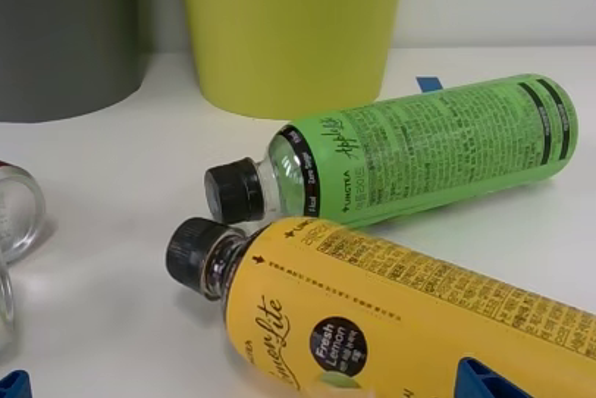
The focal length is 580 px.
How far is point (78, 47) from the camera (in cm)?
43.9
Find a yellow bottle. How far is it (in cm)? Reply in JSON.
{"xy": [385, 338], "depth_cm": 17.5}
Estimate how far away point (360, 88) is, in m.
0.45
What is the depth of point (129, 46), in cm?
48.6
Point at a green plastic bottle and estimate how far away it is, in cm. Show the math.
Position in the image: (378, 162)
Edge pixels: (381, 103), (403, 214)
Size in the image = sqrt((403 - 381)^2 + (214 - 103)^2) = 113 px
Real size ≈ 5.9 cm
Depth = focal length * real size / size in the image = 580 * 5.9 / 113 = 30.3 cm
